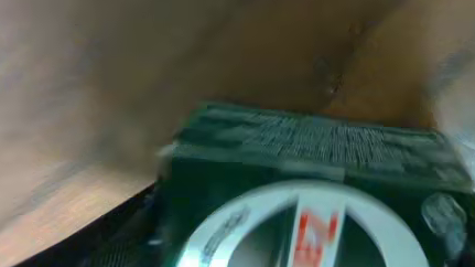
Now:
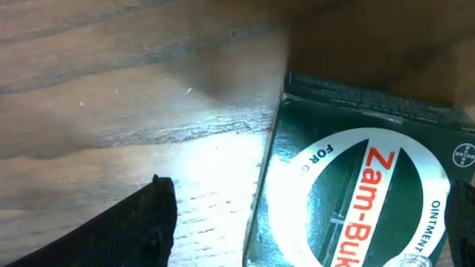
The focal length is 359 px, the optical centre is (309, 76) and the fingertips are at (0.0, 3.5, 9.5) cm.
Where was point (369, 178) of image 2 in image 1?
[305, 256]
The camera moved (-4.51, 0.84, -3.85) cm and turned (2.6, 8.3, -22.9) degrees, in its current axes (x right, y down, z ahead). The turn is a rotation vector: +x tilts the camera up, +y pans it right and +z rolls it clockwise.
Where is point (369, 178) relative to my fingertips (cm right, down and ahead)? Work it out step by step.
In image 1: (305, 256)
Lens distortion: small
Corrected for the turn = (305, 256) rotated by (-2.6, -8.3, 22.9) degrees = (176, 254)
Shift in x = 176 - 369 = -193 px
Pixels from centre = 176 - 309 = -133 px
Depth = (focal length × move right - pixels from centre × move ahead) / shift = (359 × (-4.51) - (-133) × (-3.85)) / (-193) = (-1619.09 - 512.05) / (-193) = -2131.14 / (-193) = 11.0 cm
Right of the camera = (x - centre x) × depth / focal length = (369 - 309) × 11.0 / 359 = 1.8 cm
Down from the camera = (y - centre y) × depth / focal length = (178 - 76) × 11.0 / 359 = 3.1 cm
From the fingertips = (right, down, depth) - fingertips = (1.8, 3.1, 11.0) - (0.0, 3.5, 9.5) = (1.8, -0.4, 1.5) cm
Between the fingers? no
